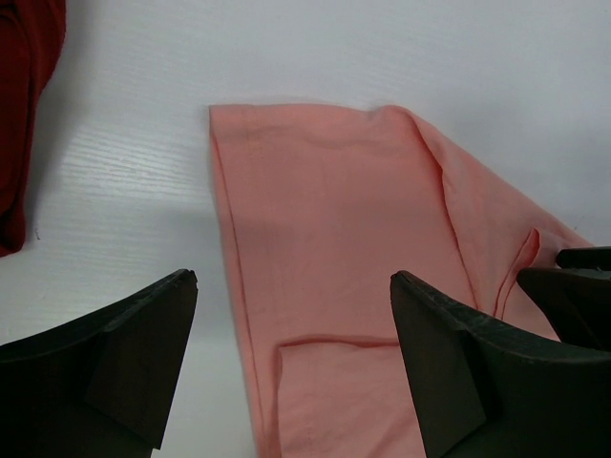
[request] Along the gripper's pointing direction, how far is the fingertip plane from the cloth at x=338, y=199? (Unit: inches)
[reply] 3.4 in
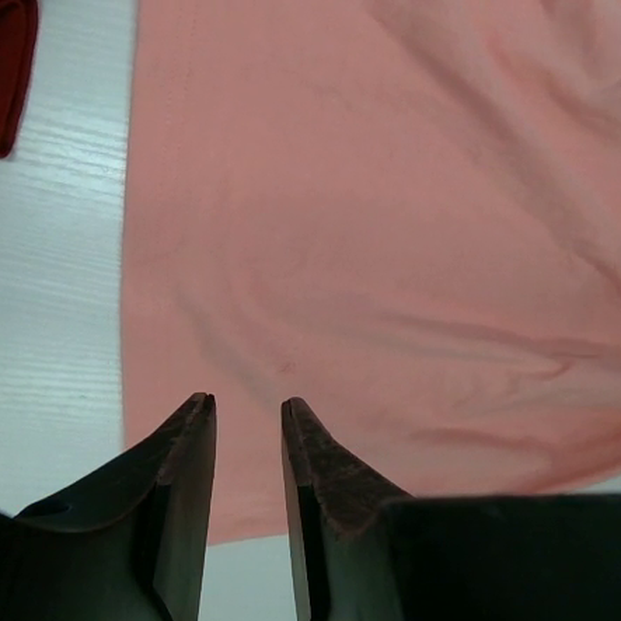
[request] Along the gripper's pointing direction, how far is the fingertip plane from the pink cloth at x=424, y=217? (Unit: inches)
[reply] 5.2 in
